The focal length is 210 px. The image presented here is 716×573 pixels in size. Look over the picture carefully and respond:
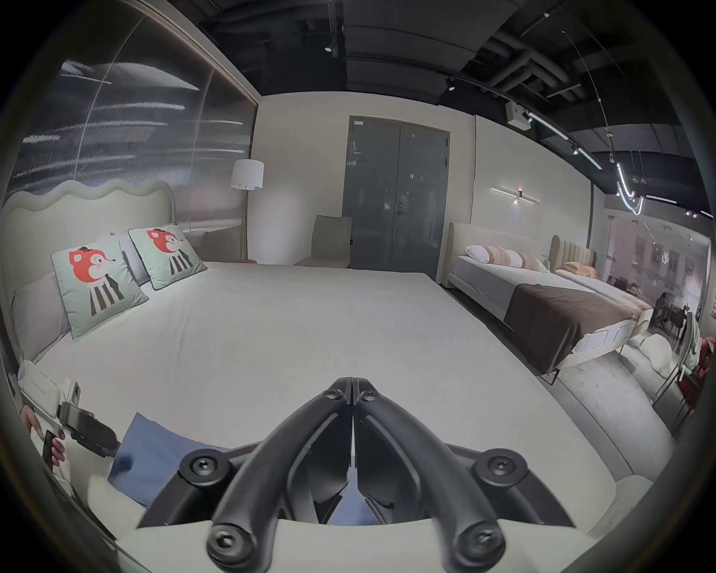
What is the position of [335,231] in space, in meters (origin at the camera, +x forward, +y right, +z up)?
(1.973, -0.213, 0.534)

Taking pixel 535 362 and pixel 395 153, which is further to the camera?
pixel 395 153

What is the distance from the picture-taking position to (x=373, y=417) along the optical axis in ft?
0.25

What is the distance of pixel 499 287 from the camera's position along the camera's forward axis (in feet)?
5.62

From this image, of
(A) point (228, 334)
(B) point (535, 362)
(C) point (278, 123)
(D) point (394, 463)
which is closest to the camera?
(D) point (394, 463)

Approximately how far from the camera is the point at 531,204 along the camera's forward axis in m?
2.67

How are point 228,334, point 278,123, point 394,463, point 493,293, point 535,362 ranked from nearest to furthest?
point 394,463, point 228,334, point 535,362, point 493,293, point 278,123

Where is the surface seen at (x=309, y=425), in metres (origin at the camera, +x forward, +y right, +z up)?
(0.068, -0.018, -0.052)

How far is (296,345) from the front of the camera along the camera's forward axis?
1.718 feet

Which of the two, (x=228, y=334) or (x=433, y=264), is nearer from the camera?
(x=228, y=334)

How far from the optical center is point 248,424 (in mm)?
278

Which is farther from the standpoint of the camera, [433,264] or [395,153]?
[433,264]

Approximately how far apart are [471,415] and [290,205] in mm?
2908

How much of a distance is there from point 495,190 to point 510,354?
10.473ft

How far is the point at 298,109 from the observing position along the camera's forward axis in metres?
2.23

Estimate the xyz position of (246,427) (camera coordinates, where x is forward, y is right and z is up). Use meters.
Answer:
(0.271, -0.186, -0.233)

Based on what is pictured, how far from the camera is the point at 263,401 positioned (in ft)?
1.09

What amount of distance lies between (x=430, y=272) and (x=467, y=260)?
0.69 metres

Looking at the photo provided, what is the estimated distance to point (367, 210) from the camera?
9.008 feet

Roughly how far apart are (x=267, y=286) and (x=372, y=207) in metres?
2.19

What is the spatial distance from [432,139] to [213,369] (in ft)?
11.08

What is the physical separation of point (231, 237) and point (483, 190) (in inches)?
142.31

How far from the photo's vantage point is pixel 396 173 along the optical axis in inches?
101.99
